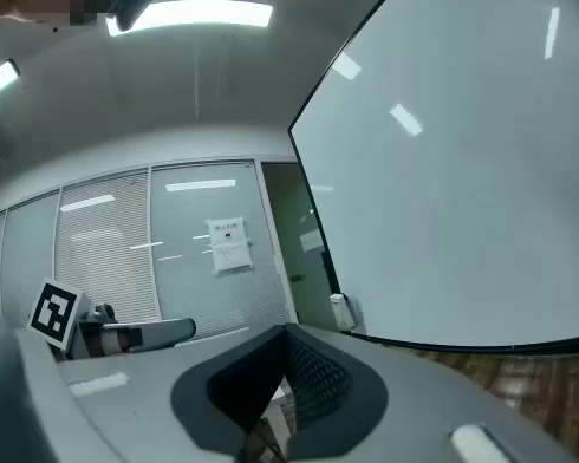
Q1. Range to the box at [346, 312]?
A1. approximately 49.5 cm

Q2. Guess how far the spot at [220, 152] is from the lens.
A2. approximately 172.2 cm

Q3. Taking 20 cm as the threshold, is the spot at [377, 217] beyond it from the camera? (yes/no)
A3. yes

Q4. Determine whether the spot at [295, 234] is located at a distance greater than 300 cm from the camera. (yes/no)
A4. no

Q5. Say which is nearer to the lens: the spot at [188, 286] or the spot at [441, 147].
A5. the spot at [441, 147]

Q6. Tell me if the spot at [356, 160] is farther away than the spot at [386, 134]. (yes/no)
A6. yes

